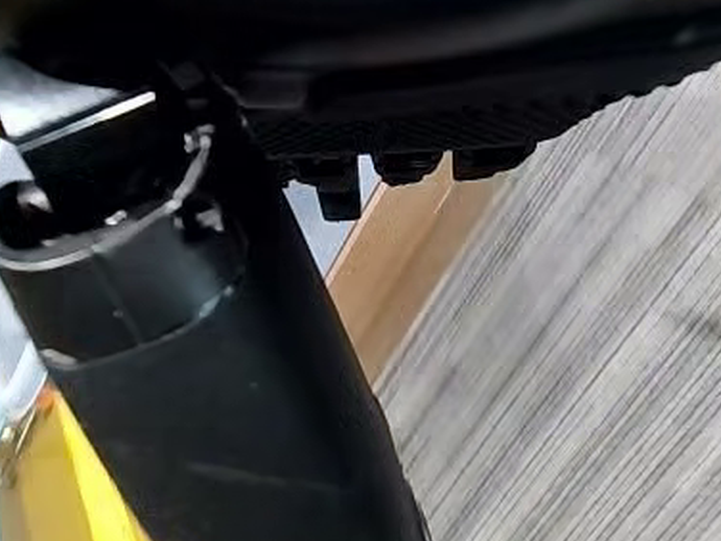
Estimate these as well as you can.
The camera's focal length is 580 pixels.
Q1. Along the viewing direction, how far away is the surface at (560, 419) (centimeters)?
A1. Roughly 71.8 centimeters from the viewpoint.

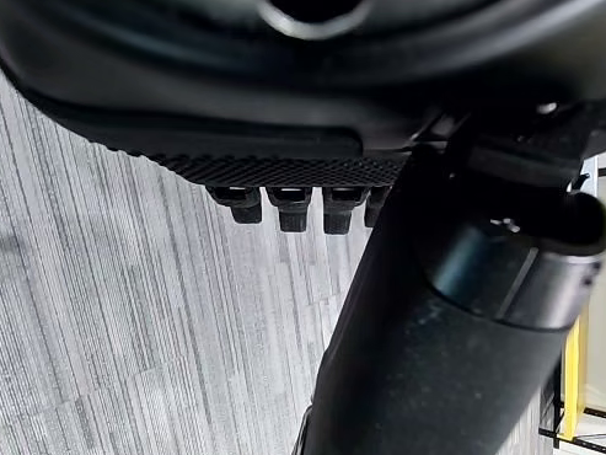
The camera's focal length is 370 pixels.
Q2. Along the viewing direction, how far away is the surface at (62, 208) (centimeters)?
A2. Roughly 58.3 centimeters from the viewpoint.

